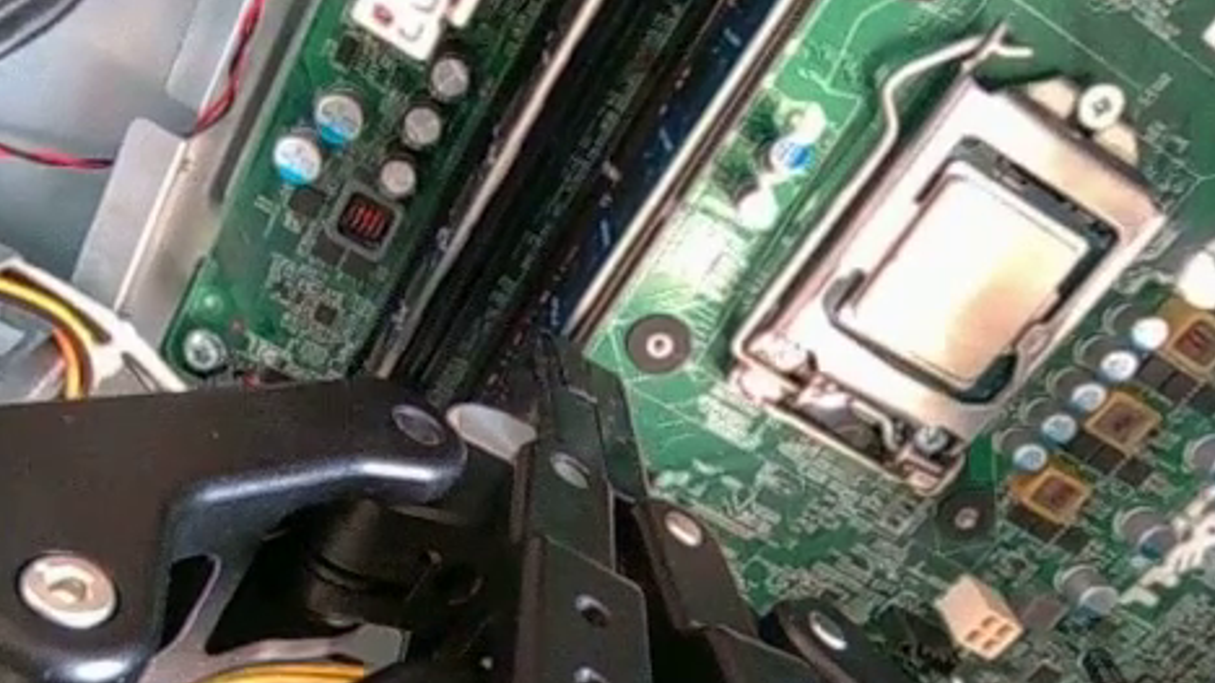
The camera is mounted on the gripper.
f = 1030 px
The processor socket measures 6.7 cm across.
